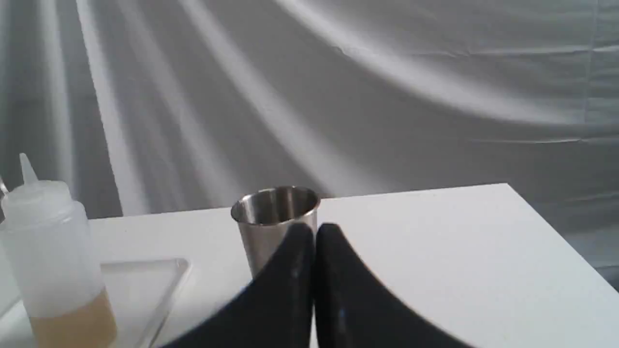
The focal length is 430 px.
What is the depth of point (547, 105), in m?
0.94
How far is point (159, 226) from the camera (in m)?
0.66
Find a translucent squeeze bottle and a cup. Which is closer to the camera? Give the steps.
Translucent squeeze bottle: pixel (46, 239), depth ≈ 38.1 cm
Cup: pixel (280, 207), depth ≈ 46.5 cm
Comparison: 38.1 < 46.5
Closer: translucent squeeze bottle
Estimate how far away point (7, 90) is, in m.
1.05
